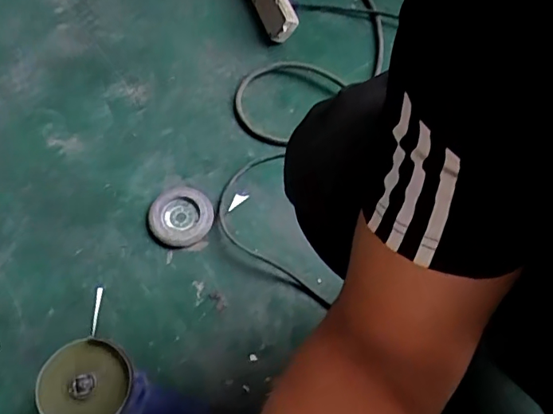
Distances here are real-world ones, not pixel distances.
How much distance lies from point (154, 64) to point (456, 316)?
2.373 ft

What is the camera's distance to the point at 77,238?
0.770 meters

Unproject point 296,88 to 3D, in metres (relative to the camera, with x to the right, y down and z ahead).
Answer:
(0.034, -0.198, 0.881)

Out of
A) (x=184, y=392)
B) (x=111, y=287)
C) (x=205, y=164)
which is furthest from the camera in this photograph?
(x=205, y=164)

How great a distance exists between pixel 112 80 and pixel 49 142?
15.0 cm

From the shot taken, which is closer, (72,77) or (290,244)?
(290,244)

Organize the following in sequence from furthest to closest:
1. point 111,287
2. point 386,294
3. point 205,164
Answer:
1. point 205,164
2. point 111,287
3. point 386,294

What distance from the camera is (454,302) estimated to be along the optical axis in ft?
1.069

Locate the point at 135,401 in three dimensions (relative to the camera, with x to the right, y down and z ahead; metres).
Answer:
(-0.168, 0.231, 0.625)

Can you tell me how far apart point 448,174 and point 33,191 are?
0.681 m

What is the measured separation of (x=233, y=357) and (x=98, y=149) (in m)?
0.384

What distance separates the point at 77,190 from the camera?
0.802m

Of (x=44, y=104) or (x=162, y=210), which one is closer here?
(x=162, y=210)

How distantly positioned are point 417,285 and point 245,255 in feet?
1.560

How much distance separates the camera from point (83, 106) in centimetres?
86.9

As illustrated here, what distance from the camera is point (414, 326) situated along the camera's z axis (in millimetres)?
334

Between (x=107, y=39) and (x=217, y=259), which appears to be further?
(x=107, y=39)

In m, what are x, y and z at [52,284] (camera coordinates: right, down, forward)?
(-0.316, 0.109, 0.742)

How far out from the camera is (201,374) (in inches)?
27.88

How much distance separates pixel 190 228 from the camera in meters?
0.783

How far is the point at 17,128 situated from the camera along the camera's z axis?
0.865m

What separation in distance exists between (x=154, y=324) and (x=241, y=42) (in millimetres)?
565

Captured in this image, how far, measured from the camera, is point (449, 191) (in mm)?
299
